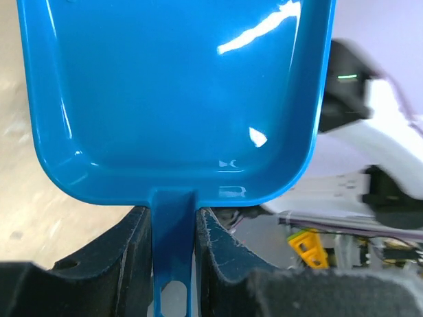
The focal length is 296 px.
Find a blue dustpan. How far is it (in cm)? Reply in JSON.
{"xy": [175, 90], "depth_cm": 13.3}
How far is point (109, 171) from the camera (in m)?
0.14
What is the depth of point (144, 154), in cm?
14.2
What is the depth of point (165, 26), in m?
0.13
